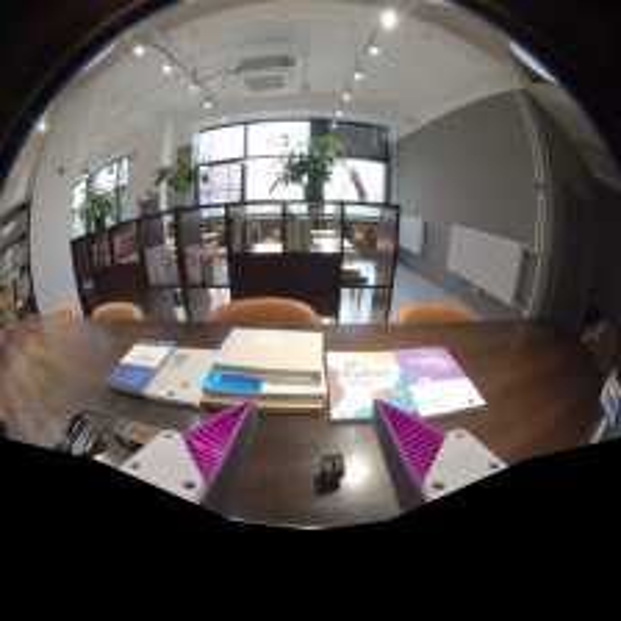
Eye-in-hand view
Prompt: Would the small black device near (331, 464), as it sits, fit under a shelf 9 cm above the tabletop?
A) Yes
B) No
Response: A) Yes

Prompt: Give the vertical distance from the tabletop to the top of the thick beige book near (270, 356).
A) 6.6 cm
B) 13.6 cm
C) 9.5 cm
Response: C) 9.5 cm

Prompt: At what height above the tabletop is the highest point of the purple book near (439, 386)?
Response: 1.7 cm

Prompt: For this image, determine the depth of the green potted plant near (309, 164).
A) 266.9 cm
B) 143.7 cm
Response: B) 143.7 cm

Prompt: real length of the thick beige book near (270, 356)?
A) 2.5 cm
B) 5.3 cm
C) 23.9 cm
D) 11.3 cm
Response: C) 23.9 cm

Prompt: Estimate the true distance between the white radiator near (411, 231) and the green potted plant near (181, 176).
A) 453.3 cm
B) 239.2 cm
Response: A) 453.3 cm

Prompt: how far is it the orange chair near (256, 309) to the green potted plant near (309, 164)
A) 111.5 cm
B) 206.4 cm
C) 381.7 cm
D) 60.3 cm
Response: A) 111.5 cm

